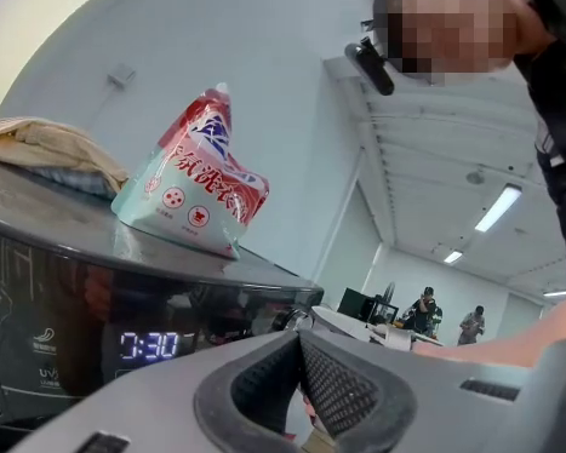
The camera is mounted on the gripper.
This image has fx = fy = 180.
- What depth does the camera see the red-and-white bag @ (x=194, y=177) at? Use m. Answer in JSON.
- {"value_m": 0.198}
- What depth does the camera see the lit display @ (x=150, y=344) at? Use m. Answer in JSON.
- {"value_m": 0.091}
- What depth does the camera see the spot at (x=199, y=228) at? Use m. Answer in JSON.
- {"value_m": 0.201}
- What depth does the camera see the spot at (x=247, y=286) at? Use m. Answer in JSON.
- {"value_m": 0.155}
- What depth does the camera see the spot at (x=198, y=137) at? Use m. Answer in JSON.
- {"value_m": 0.214}
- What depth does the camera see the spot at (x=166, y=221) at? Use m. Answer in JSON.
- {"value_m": 0.180}
